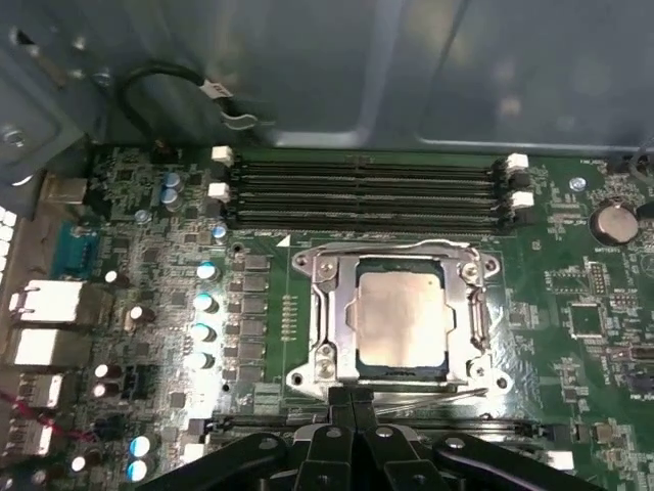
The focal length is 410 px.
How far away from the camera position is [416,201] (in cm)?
21.0

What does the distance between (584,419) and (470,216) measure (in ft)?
0.351

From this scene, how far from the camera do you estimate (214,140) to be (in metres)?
0.214

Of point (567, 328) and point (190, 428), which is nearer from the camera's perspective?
point (190, 428)

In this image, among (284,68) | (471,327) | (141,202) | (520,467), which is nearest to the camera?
(520,467)

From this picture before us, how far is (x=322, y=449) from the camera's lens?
10.5 cm

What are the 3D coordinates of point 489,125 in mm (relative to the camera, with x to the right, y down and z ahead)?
(82, -62, 199)

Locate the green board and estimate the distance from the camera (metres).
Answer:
(572,266), 0.203 metres

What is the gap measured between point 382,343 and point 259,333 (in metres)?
0.057

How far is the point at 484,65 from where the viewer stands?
161mm

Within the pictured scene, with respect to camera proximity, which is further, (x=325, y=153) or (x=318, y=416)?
(x=325, y=153)

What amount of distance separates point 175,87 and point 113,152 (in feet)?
0.218

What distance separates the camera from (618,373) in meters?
0.189

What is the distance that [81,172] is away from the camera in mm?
205

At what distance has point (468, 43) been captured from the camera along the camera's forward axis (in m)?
0.150

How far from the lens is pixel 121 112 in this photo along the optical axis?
0.605 ft

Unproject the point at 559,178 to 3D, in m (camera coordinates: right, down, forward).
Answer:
(0.127, -0.039, 0.217)

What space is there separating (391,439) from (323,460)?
0.024 metres
